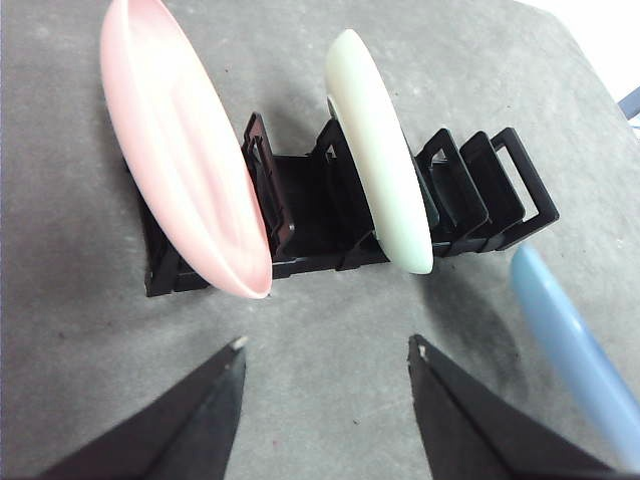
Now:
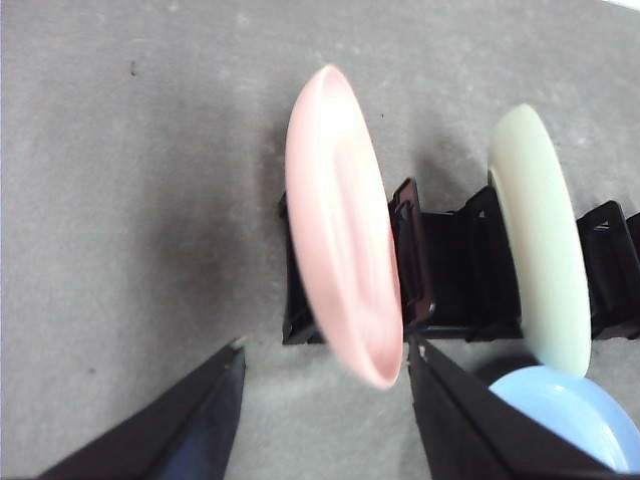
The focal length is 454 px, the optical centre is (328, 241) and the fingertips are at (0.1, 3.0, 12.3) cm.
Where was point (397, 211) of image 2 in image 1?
[249, 151]
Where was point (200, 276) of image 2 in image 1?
[38, 237]
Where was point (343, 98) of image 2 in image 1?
[169, 32]
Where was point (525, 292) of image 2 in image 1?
[373, 206]
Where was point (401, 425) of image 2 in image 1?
[284, 354]
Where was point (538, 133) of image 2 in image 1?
[362, 52]
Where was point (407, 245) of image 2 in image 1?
[265, 184]
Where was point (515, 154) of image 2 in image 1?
[345, 74]
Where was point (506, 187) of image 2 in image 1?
[342, 110]
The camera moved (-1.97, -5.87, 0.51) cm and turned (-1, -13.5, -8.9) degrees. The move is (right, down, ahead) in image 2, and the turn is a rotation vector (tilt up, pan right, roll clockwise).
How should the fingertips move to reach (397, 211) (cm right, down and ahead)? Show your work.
In image 1: (249, 151)
Lens distortion: small
Without the rotation = (249, 151) rotated by (1, 13.5, 8.9) degrees = (372, 141)
Parallax in y = 141 - 211 = -70 px
Pixels from centre = 141 - 241 = -100 px
Depth = (focal length × move down - pixels from centre × move ahead) / parallax = (454 × (-5.87) - (-100) × 0.51) / (-70) = (-2664.98 - (-51)) / (-70) = -2613.98 / (-70) = 37.3 cm
Right of the camera = (x - centre x) × depth / focal length = (397 - 328) × 37.3 / 454 = 5.7 cm
Down from the camera = (y - centre y) × depth / focal length = (211 - 241) × 37.3 / 454 = -2.5 cm
From the fingertips = (right, down, depth) - fingertips = (5.7, -2.5, 37.3) - (0.1, 3.0, 12.3) = (5.6, -5.5, 25.0) cm
Between the fingers? no
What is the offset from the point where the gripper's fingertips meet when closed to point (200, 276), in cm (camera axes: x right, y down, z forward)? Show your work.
In image 1: (38, 237)
Lens distortion: small
Without the rotation = (38, 237) rotated by (1, 13.5, 8.9) degrees = (175, 198)
Parallax in y = 198 - 276 = -78 px
Pixels from centre = 198 - 241 = -43 px
Depth = (focal length × move down - pixels from centre × move ahead) / parallax = (454 × (-5.87) - (-43) × 0.51) / (-78) = (-2664.98 - (-21.93)) / (-78) = -2643.05 / (-78) = 33.9 cm
Right of the camera = (x - centre x) × depth / focal length = (200 - 328) × 33.9 / 454 = -9.6 cm
Down from the camera = (y - centre y) × depth / focal length = (276 - 241) × 33.9 / 454 = 2.6 cm
From the fingertips = (right, down, depth) - fingertips = (-9.6, 2.6, 33.9) - (0.1, 3.0, 12.3) = (-9.7, -0.4, 21.6) cm
Between the fingers? no
